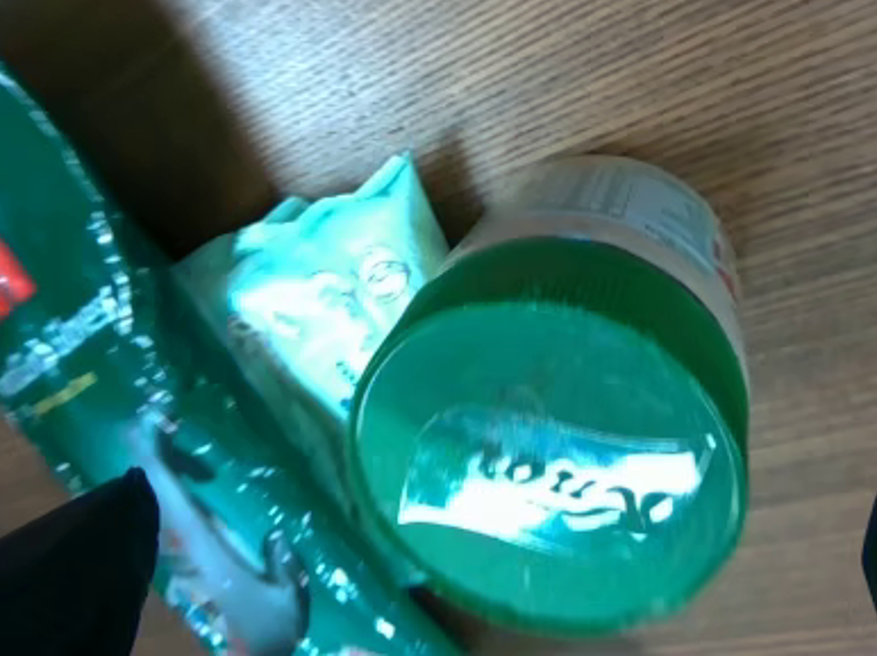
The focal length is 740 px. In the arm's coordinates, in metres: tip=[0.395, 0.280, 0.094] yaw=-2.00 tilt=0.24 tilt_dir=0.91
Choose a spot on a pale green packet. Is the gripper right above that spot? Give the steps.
Pale green packet: at (303, 282)
Going straight down, the gripper lands at: (542, 421)
Gap right in the picture ≈ -0.073 m
Gap up in the picture ≈ -0.009 m (measured in the arm's xy plane; from this camera angle, the point appears above the landing spot)
Picture right, in the arm's axes = (cos(yaw), sin(yaw)) = (cos(-2.00), sin(-2.00)) = (-0.416, -0.909)
Picture up, in the arm's axes = (-sin(yaw), cos(yaw)) = (0.909, -0.416)
Move = gap right × picture right + gap up × picture up = -0.073 × (-0.416, -0.909) + (-0.009) × (0.909, -0.416) = (0.022, 0.070) m
Goal = tip + move = (0.395, 0.280) + (0.022, 0.070) = (0.417, 0.350) m
Distance to move = √(0.022² + 0.070²) = 0.073 m
Lined up (within 0.02 m)? 0.073 ≥ 0.02, so no
